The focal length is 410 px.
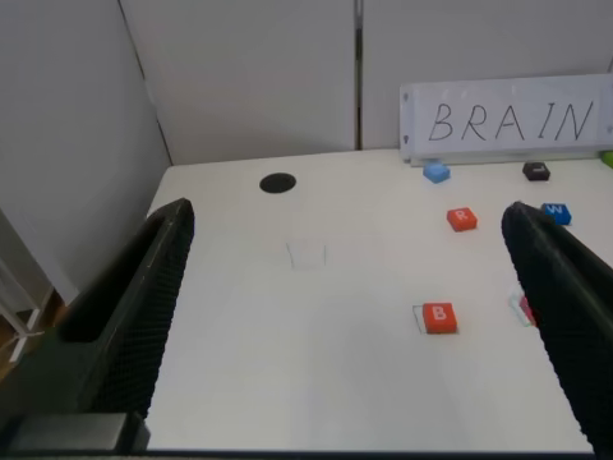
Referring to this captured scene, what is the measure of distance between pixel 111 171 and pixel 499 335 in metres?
0.577

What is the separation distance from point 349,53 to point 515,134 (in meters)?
0.298

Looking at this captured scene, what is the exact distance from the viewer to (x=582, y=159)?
0.655 m

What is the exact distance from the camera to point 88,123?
0.573m

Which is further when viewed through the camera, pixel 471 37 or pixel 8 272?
pixel 8 272

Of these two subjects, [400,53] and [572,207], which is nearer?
[572,207]

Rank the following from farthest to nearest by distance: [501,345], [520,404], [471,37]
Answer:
[471,37] > [501,345] > [520,404]

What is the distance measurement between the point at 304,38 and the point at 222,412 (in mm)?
515

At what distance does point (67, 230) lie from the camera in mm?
546

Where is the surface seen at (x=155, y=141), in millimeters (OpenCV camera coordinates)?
(-268, -158, 735)

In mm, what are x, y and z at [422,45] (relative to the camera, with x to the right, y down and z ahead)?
(176, -280, 619)

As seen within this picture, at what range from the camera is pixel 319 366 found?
417 millimetres

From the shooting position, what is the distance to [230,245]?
56.4 cm

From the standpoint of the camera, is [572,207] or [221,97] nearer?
[572,207]

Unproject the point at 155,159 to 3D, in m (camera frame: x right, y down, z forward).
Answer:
(-0.271, -0.128, 0.744)

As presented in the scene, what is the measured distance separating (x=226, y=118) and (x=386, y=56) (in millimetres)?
279

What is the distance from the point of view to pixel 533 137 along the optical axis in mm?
657

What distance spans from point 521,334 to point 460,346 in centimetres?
6.8

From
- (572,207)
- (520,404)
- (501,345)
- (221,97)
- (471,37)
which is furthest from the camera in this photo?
(221,97)

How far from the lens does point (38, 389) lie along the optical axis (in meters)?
0.068

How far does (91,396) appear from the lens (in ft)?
0.222

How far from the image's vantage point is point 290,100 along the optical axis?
67.5 cm

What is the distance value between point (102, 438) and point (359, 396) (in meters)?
0.361
